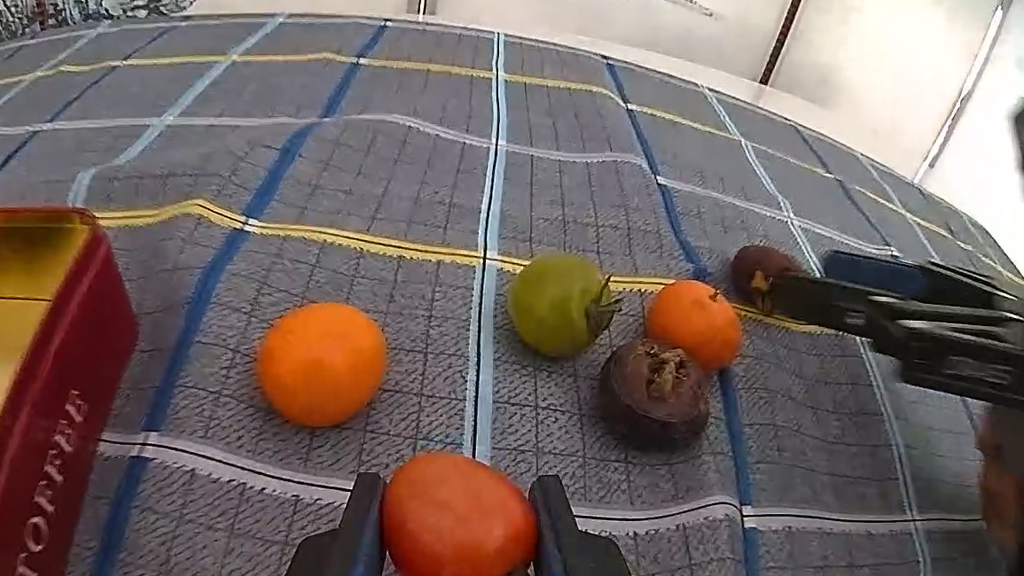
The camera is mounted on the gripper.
**Question:** In a camera frame with z pointing forward, is the z-offset from the red tomato at (x=456, y=526) to the dark brown fruit at (x=652, y=394) positive or negative? Return JSON.
**Answer:** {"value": "positive"}

**Question:** With pixel rows counted downward from the top edge, which has the larger row number, the red tomato at (x=456, y=526) or the dark brown fruit at (x=652, y=394)? Return JSON.
**Answer:** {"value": "the red tomato"}

**Question:** In the picture, if the red tomato at (x=456, y=526) slid a little to the left, would the sideways gap between the red tomato at (x=456, y=526) and the dark brown fruit at (x=652, y=394) widen? Return JSON.
**Answer:** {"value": "yes"}

**Question:** For someone standing across from the camera and looking straight back at it, is the dark brown fruit at (x=652, y=394) to the left or right of the red tomato at (x=456, y=526)? Return JSON.
**Answer:** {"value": "left"}

**Question:** Towing the red tomato at (x=456, y=526) and the tangerine at (x=323, y=354) away from the lens together, is the red tomato at (x=456, y=526) the trailing one? Return JSON.
**Answer:** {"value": "yes"}

